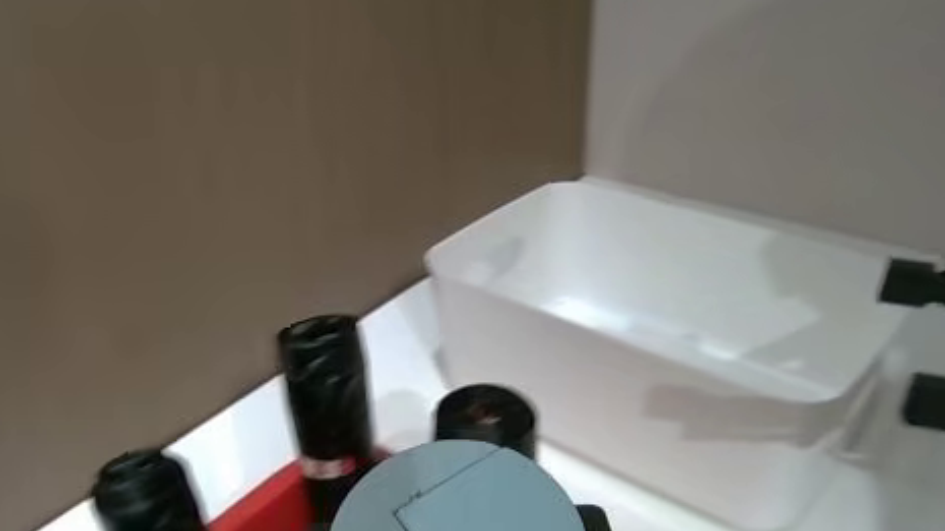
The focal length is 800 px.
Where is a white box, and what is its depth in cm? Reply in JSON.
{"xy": [712, 326], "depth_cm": 66.6}
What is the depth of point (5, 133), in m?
0.45
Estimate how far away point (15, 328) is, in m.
0.49
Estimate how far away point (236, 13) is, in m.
0.55
